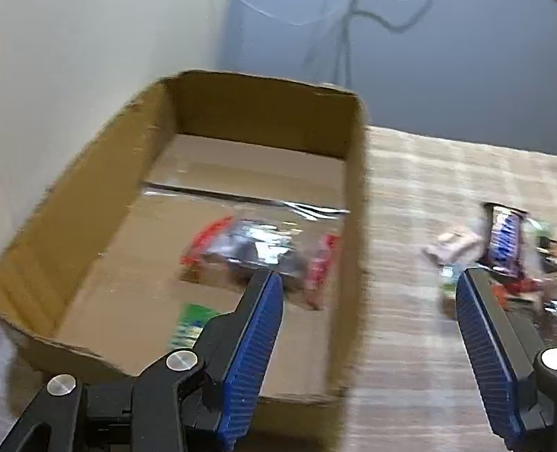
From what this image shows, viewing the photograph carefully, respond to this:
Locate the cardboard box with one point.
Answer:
(354, 194)

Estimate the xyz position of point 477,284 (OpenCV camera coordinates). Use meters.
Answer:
(0.048, 0.015, 0.097)

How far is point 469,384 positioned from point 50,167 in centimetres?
31.3

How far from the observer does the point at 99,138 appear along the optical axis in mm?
258

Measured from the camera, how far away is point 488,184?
1.134ft

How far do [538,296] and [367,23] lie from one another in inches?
24.39

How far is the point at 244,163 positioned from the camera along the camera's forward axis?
0.345m

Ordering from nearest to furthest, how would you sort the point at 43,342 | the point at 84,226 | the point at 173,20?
the point at 43,342 < the point at 84,226 < the point at 173,20

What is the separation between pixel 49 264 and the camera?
0.693 feet

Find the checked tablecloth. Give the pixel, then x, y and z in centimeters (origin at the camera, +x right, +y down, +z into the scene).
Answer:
[424,412], at (6.9, 9.8, 19.5)

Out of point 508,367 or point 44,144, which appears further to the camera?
point 44,144

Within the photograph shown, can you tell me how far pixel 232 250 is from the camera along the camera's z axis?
24.7 centimetres

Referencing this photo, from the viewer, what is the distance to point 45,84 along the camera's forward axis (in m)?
0.261

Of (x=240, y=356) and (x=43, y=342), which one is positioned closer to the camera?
(x=240, y=356)

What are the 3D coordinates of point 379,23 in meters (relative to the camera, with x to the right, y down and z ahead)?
(0.173, -0.362, 0.688)

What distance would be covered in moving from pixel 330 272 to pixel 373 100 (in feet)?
2.011

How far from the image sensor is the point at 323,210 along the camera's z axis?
305mm

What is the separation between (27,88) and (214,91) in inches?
6.26

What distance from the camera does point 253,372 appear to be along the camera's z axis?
0.306 feet
